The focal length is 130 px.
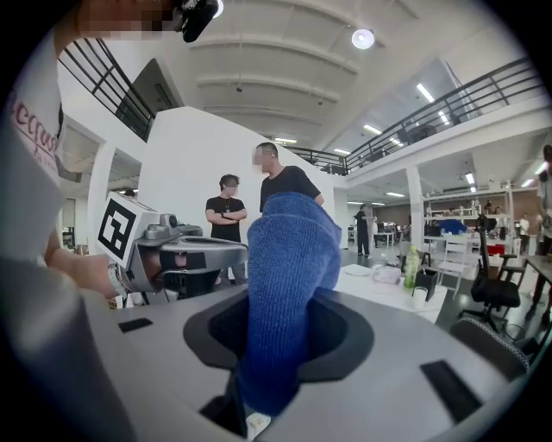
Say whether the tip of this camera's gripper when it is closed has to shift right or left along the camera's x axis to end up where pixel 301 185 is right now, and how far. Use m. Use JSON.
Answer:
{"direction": "right", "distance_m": 0.181}

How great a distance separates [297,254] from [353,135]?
7.96 meters

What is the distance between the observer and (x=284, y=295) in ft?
0.26

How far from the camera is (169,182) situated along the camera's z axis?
1.74 m

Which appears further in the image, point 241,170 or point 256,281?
point 241,170

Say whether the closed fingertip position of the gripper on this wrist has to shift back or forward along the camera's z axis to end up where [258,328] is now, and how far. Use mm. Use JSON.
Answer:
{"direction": "back", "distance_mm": 26}

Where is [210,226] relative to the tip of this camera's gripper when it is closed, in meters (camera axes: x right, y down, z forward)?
(-1.075, 0.037, 1.835)

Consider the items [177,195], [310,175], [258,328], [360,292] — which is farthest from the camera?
[310,175]

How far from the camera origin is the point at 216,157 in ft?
6.66

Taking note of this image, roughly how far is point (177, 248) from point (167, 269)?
0.03 m

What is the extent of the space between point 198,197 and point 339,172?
4.84 meters

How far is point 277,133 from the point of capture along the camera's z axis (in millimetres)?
6314

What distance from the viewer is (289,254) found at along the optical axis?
84 millimetres

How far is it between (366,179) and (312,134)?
14.881ft

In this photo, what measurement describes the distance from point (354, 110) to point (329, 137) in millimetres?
1871

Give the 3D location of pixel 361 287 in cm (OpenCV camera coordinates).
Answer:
(45.4, 36.5, 59.3)

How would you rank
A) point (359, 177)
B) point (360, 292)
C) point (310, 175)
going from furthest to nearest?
point (359, 177), point (310, 175), point (360, 292)

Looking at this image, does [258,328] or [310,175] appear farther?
[310,175]

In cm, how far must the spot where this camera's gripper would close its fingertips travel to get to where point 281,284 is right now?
3.0

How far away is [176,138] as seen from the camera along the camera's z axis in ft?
5.80

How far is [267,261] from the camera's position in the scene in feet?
0.28

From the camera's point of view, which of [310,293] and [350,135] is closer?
[310,293]

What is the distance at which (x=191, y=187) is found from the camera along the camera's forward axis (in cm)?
187.4

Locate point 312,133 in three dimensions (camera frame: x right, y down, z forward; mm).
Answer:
(1860, -4779, 6190)

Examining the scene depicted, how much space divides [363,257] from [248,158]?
4253 millimetres

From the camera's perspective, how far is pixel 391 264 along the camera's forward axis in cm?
251.1

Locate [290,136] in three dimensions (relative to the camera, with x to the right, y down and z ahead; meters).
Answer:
(0.651, -4.680, 6.478)
